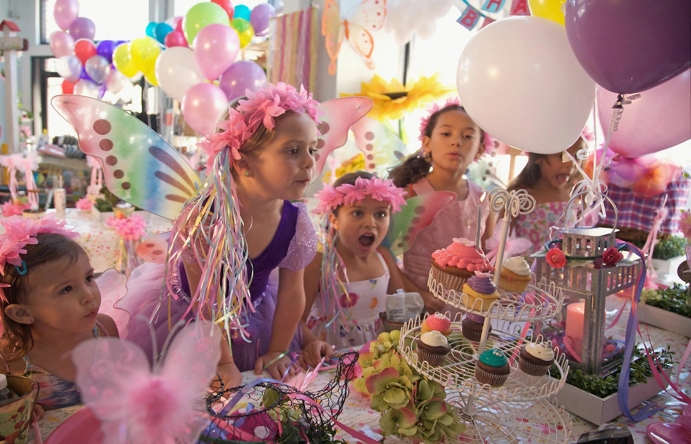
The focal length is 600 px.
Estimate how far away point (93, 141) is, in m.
1.196
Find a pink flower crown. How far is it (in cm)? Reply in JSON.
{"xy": [258, 116], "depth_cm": 107.2}
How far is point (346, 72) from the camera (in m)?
3.207
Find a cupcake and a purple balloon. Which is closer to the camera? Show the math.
Cupcake: pixel (458, 264), depth ≈ 97.6 cm
Purple balloon: pixel (242, 79), depth ≈ 268.5 cm
Compare the depths: 97.6 < 268.5
Closer to the camera: cupcake
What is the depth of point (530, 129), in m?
1.210
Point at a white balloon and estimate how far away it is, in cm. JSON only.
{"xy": [526, 85], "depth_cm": 117.0}
